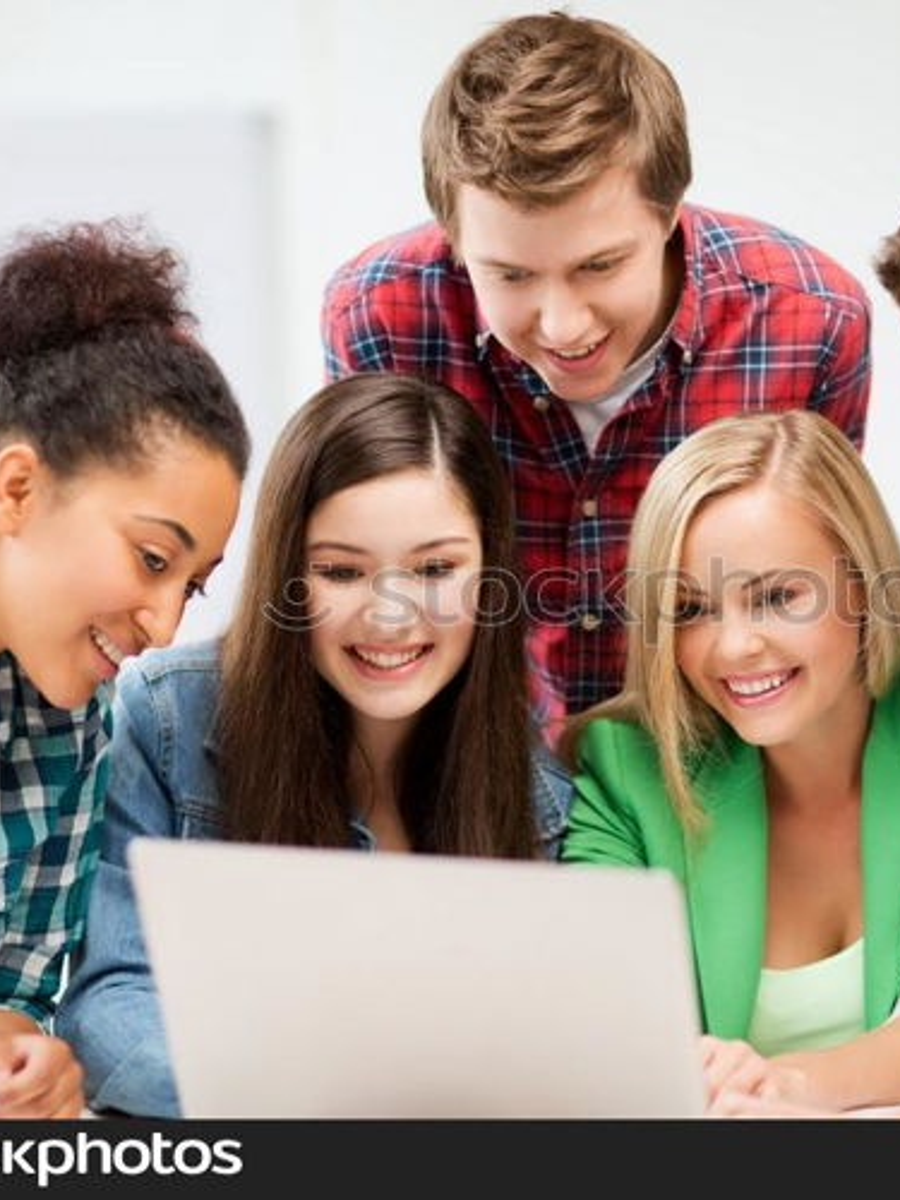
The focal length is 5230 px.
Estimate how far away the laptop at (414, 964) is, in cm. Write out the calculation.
Edges: (154, 978), (695, 978)
Physical size ~ 28.4 cm
Size in the image = 695 - 154 = 541 px
Depth = focal length * physical size / size in the image = 5230 * 28.4 / 541 = 274.6 cm
